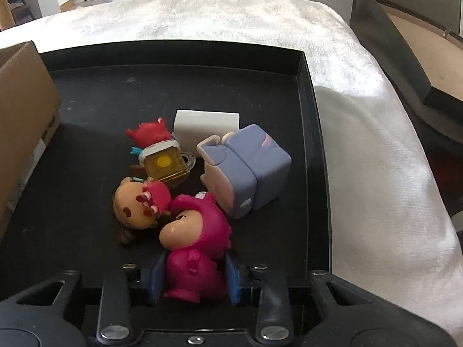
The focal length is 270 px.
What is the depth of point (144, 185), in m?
0.15
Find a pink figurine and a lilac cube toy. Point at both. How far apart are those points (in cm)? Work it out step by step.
Pink figurine: pixel (195, 237), depth ~ 12.0 cm
Lilac cube toy: pixel (246, 172), depth ~ 14.2 cm
Gap in the image plane ~ 4.1 cm
Depth gap = 14.2 - 12.0 = 2.2 cm
Total distance = sqrt(gap in the image plane**2 + depth gap**2) = sqrt(4.1**2 + 2.2**2) = 4.7 cm
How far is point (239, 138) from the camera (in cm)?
15.4
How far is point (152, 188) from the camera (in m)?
0.15
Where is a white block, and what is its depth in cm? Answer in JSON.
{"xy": [206, 122], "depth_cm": 17.1}
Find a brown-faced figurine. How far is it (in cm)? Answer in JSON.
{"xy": [133, 208], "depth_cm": 14.5}
